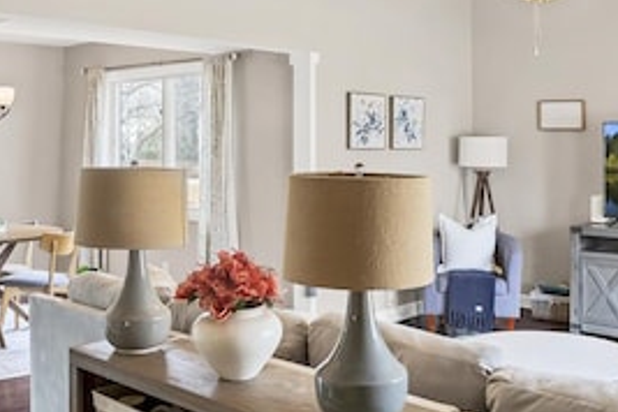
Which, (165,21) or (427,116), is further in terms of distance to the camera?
(427,116)

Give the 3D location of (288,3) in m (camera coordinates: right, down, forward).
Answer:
(-0.15, -1.43, 5.26)

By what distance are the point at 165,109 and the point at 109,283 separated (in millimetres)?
4063

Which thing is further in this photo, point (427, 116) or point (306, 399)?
point (427, 116)

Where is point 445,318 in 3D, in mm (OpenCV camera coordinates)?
(1040, 847, 5944)

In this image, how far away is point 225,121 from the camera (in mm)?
6147

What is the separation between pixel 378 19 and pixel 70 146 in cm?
410

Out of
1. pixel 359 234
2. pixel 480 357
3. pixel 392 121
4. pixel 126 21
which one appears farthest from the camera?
pixel 392 121

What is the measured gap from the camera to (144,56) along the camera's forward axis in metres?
7.22

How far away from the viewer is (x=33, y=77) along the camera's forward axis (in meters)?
8.21

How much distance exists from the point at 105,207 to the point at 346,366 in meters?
1.10

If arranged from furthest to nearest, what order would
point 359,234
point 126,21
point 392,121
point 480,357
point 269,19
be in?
point 392,121 → point 269,19 → point 126,21 → point 480,357 → point 359,234

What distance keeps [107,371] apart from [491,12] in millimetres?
5439

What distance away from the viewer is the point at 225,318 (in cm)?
223

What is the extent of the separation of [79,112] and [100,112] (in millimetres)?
594

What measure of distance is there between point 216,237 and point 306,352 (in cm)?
365

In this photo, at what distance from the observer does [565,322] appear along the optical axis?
6.52 m

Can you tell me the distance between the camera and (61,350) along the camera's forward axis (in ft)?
11.0

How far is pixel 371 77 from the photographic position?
599 cm

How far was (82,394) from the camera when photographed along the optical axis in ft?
8.70

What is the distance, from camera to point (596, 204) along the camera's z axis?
245 inches

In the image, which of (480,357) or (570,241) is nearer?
(480,357)

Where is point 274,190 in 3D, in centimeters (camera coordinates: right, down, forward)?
(-27, -13, 588)
